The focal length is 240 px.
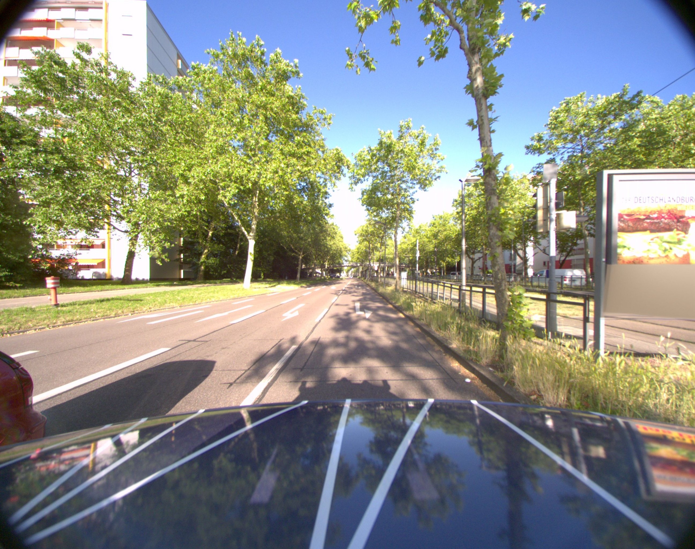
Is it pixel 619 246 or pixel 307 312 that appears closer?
pixel 619 246

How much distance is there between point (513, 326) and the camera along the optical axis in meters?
4.07

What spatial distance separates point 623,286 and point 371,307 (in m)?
9.42

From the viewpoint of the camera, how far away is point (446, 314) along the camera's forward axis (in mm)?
8297

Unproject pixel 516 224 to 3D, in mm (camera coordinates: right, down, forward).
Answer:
(2885, -911, 4195)

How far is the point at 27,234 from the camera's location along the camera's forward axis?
14.2 metres

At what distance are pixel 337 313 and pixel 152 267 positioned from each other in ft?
123

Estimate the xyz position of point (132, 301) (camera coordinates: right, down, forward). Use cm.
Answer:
(-1144, 128, 1289)

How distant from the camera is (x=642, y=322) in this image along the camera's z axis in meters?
3.18

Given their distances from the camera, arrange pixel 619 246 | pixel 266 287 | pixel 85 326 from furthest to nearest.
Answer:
pixel 266 287 > pixel 85 326 > pixel 619 246

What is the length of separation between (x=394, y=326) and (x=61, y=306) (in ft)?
46.4

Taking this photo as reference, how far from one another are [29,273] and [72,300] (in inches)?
213

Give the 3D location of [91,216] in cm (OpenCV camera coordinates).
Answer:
(-1697, -400, 1610)

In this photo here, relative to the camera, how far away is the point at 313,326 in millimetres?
8072

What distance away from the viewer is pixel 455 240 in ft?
140

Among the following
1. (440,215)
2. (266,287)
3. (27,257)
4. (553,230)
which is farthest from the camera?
(440,215)

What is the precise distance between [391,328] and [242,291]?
1704 centimetres

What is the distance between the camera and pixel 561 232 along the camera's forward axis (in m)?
5.45

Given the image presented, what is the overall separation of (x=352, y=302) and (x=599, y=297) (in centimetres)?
1183

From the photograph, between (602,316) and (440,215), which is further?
(440,215)

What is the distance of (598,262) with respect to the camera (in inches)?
129

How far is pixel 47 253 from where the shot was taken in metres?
14.8

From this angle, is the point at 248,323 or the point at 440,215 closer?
the point at 248,323
